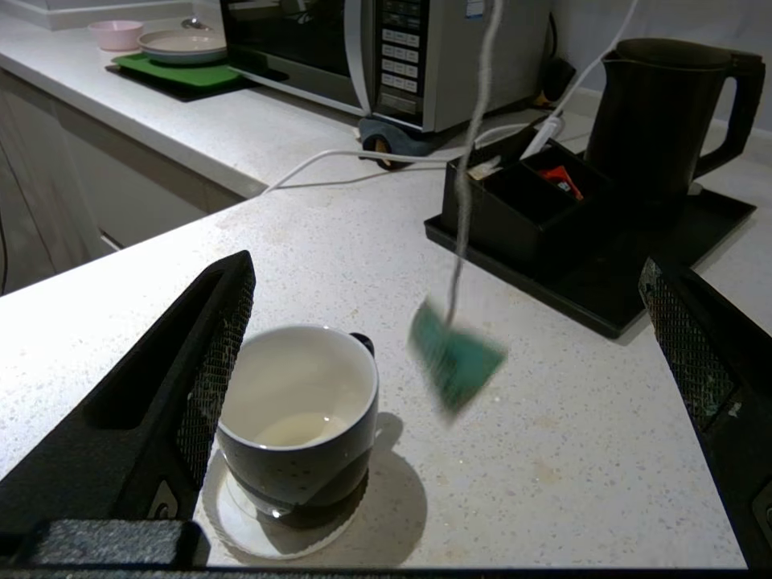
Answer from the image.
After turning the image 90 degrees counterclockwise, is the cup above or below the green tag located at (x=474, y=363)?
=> below
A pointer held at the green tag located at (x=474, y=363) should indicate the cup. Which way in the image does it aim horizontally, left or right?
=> left
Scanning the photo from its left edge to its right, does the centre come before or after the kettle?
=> before
